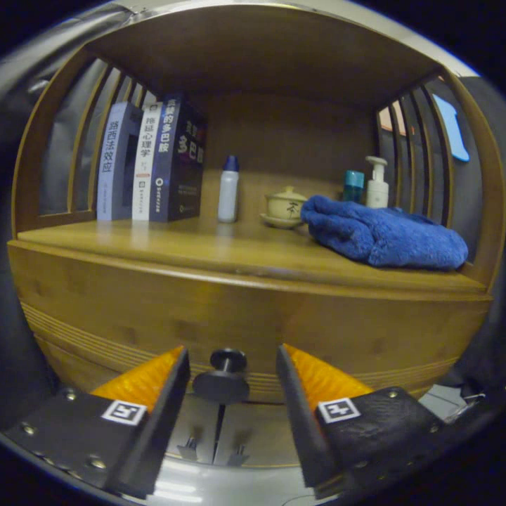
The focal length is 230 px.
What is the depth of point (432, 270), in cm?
16.7
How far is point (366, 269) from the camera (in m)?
0.160
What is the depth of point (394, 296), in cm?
13.4
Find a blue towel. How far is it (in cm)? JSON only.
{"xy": [388, 237], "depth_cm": 15.2}
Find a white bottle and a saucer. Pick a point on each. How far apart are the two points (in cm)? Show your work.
White bottle: pixel (379, 188), depth ≈ 34.2 cm
Saucer: pixel (284, 223), depth ≈ 37.1 cm
Gap across the image ≈ 19.9 cm
Depth gap = 37.1 - 34.2 = 2.9 cm
Straight-line distance = sqrt(gap across the image^2 + depth gap^2) = sqrt(19.9^2 + 2.9^2) = 20.1 cm
